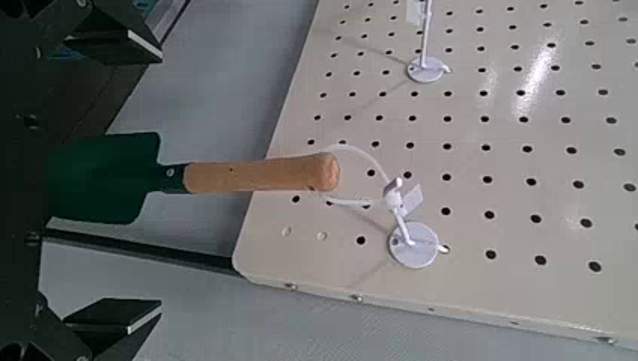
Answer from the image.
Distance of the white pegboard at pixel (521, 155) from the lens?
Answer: 24.4cm.
